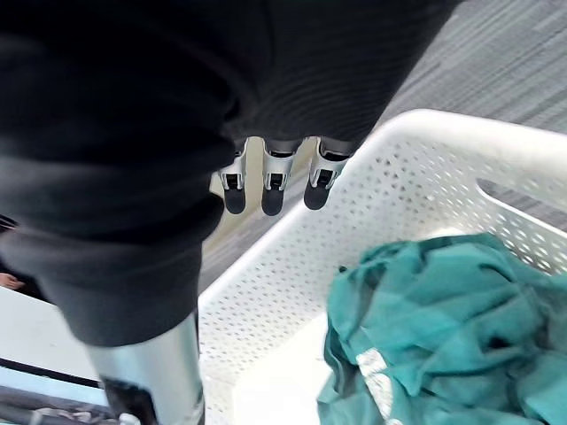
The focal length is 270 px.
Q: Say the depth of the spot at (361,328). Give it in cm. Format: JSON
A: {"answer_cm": 22.6}
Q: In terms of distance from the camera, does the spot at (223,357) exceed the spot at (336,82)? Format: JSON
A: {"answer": true}
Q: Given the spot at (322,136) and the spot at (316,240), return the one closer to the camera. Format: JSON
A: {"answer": "spot at (322,136)"}
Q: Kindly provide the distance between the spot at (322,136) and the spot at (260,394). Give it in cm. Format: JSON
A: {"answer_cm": 35.7}
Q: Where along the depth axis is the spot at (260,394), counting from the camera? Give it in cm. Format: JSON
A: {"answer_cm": 34.4}
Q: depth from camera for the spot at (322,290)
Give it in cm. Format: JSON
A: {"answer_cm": 32.4}
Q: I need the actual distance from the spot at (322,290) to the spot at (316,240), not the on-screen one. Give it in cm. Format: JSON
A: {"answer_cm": 7.4}
